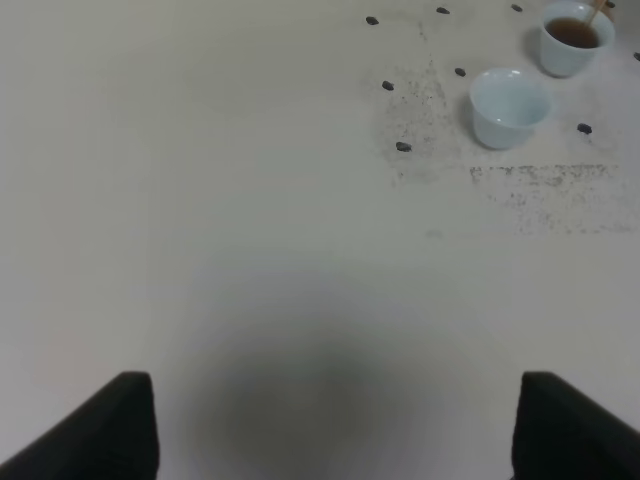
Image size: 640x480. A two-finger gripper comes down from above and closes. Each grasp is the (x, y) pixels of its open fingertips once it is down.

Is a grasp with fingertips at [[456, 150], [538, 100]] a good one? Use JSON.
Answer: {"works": true}

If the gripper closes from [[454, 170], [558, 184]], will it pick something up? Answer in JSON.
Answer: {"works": false, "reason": "misses"}

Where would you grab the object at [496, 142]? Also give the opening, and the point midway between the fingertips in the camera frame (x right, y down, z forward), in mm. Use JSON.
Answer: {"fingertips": [[447, 107], [554, 145]], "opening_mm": 78, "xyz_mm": [123, -83, 429]}

